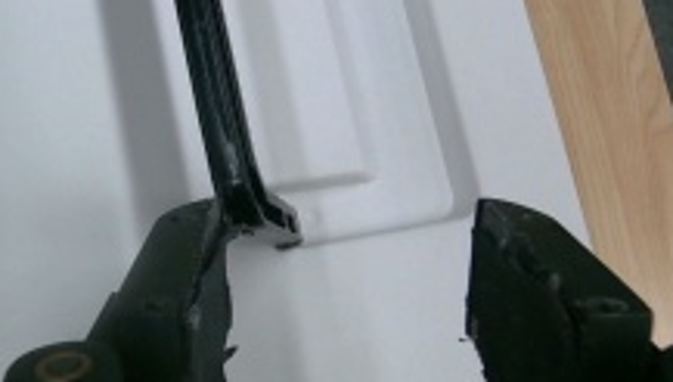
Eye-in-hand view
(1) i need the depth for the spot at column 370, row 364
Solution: 15.9 cm
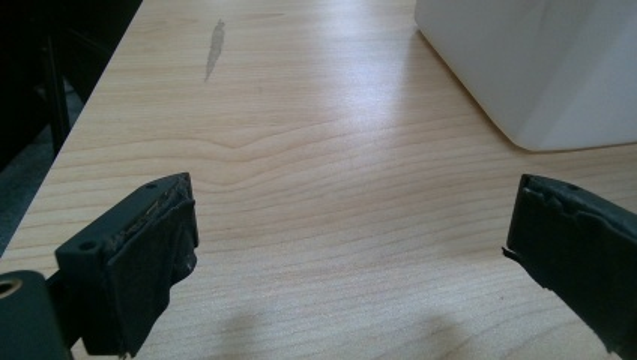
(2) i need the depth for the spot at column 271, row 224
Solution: 13.8 cm
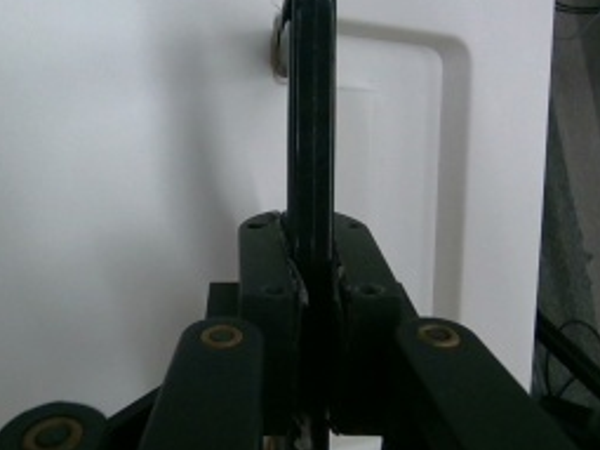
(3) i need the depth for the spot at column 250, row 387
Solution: 6.2 cm
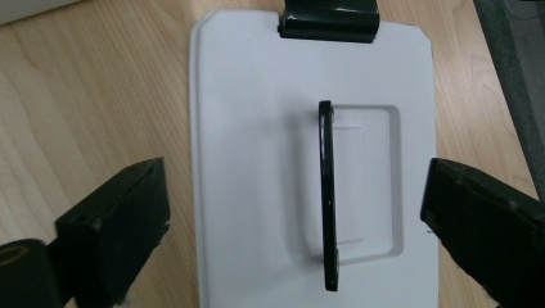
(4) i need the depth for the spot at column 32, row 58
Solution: 17.0 cm
